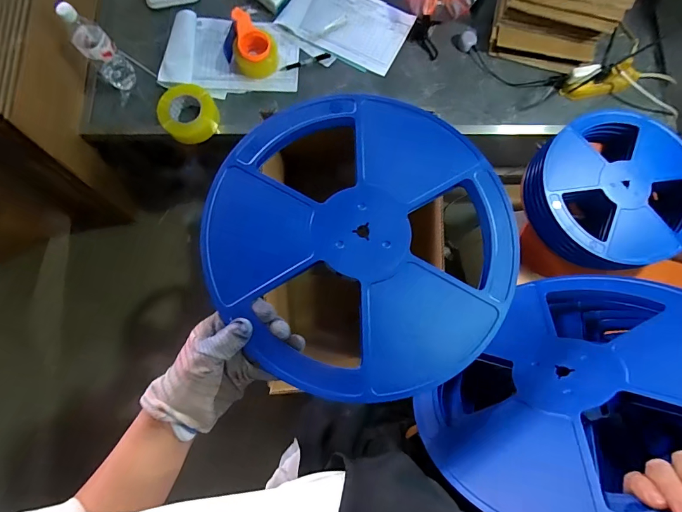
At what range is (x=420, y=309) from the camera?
1.194ft

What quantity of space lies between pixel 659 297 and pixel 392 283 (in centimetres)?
30.0

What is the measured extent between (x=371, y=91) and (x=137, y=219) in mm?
1027

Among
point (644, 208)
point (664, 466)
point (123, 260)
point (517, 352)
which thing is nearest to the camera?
point (664, 466)

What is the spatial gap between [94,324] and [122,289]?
0.17m

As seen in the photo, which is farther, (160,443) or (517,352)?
(517,352)

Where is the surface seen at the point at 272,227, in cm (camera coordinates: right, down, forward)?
(-7.1, -2.9, 37.6)

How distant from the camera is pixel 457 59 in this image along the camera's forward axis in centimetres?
97.4

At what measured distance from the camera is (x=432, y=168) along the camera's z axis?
0.40m

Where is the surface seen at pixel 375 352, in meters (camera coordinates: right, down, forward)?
(0.033, 0.092, 0.347)

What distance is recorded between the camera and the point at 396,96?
96.1cm

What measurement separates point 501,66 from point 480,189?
0.77 meters

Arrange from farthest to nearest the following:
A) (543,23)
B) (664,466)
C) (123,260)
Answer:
(123,260) > (543,23) > (664,466)

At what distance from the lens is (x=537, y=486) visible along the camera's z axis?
309 millimetres

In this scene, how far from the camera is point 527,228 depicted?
0.82m

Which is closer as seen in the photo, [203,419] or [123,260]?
[203,419]

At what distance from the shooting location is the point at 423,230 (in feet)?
2.52

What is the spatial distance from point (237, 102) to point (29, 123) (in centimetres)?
44.5

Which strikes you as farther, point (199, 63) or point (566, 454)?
point (199, 63)

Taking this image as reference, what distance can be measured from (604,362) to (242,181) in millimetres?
415

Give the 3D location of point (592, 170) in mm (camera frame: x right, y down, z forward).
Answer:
(507, -172, 736)

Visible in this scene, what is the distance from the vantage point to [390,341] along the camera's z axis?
13.90 inches

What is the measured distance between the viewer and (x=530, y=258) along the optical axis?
808 mm
